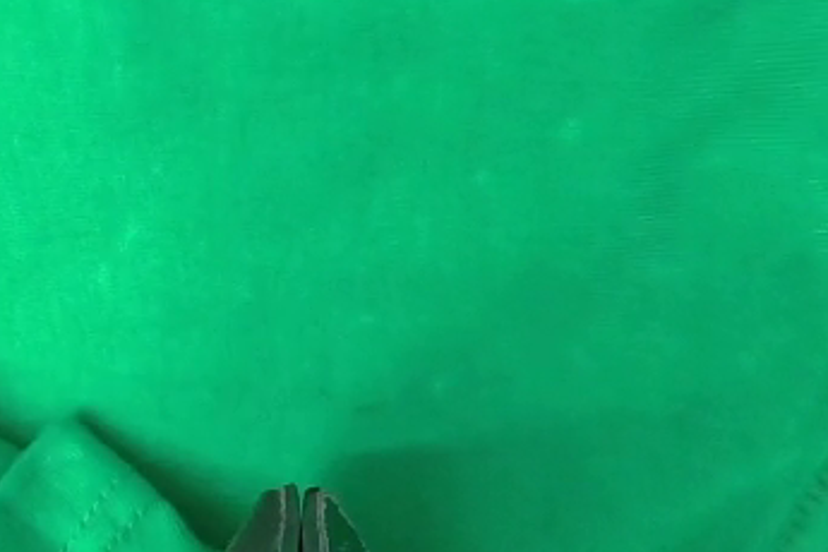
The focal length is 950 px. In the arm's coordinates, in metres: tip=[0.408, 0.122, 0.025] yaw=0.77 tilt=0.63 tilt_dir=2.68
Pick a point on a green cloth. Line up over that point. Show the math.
Green cloth: at (27, 188)
Spot straight below the gripper: (318, 487)
Gap right in the image ~ -0.048 m
Gap up in the image ~ 0.049 m
Image right, in the arm's axes = (cos(yaw), sin(yaw)) = (cos(0.77), sin(0.77)) = (0.718, 0.696)
Image up, in the arm's axes = (-sin(yaw), cos(yaw)) = (-0.696, 0.718)
Move = gap right * image right + gap up * image up = -0.048 * (0.718, 0.696) + 0.049 * (-0.696, 0.718) = (-0.069, 0.002) m
Goal = tip + move = (0.408, 0.122) + (-0.069, 0.002) = (0.339, 0.124) m
Distance to move = sqrt((-0.069)**2 + 0.002**2) = 0.069 m
Already lined up (within 0.02 m)? 0.069 >= 0.02, so no
